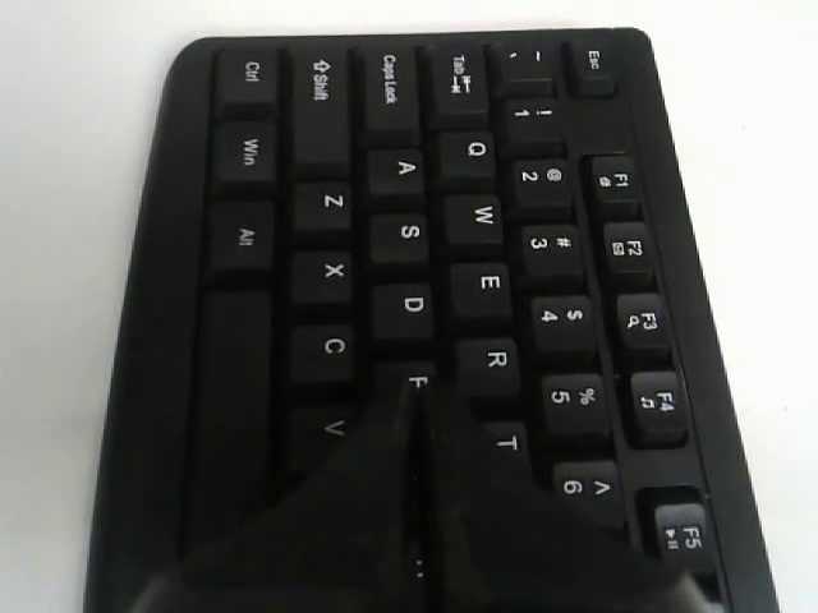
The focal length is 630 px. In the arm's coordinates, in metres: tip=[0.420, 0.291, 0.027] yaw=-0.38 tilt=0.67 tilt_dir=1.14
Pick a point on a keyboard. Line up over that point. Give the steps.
Keyboard: at (275, 153)
Spot straight below the gripper: (409, 461)
Error right in the picture ≈ -0.036 m
Error up in the picture ≈ 0.076 m
Picture right, in the arm's axes = (cos(yaw), sin(yaw)) = (cos(-0.38), sin(-0.38)) = (0.929, -0.371)
Picture up, in the arm's axes = (-sin(yaw), cos(yaw)) = (0.371, 0.929)
Move = error right * picture right + error up * picture up = -0.036 * (0.929, -0.371) + 0.076 * (0.371, 0.929) = (-0.005, 0.084) m
Target = tip + move = (0.420, 0.291) + (-0.005, 0.084) = (0.415, 0.375) m
Distance to move = sqrt((-0.005)^2 + 0.084^2) = 0.084 m
Already lined up (within 0.02 m)? 0.084 >= 0.02, so no
